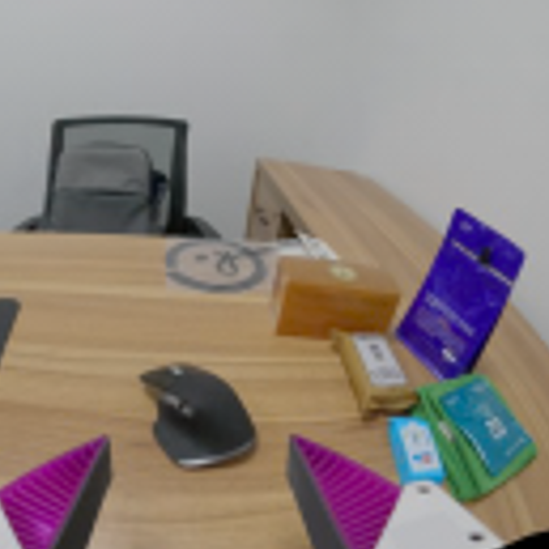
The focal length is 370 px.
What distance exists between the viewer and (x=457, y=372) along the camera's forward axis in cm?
42.9

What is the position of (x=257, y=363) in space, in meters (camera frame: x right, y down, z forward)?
(-0.017, 0.098, 0.406)

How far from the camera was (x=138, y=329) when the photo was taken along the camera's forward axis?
16.14 inches

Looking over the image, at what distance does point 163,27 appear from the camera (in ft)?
4.230

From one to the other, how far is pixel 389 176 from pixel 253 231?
22.10 inches

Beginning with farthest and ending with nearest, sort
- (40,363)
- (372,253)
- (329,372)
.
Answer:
1. (372,253)
2. (329,372)
3. (40,363)

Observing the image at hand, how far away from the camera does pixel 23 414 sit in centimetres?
26.5

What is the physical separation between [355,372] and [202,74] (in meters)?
1.478

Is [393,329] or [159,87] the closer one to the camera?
[393,329]

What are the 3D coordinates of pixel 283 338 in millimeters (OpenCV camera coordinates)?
(12, 77, 454)

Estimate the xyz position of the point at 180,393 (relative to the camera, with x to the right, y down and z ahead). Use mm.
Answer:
(-76, 100, 294)

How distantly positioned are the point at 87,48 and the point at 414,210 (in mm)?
1459

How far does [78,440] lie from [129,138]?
97.1 centimetres

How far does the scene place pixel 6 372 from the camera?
0.299 metres

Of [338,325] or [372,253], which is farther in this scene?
[372,253]

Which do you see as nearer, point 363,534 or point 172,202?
point 363,534

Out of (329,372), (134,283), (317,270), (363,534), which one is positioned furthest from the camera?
(134,283)

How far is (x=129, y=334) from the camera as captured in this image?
0.399 meters

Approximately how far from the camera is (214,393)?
1.007 feet

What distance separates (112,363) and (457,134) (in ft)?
3.479

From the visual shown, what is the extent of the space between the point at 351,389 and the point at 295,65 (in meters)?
1.535

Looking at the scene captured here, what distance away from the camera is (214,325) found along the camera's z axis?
17.68 inches

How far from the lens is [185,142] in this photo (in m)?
1.059
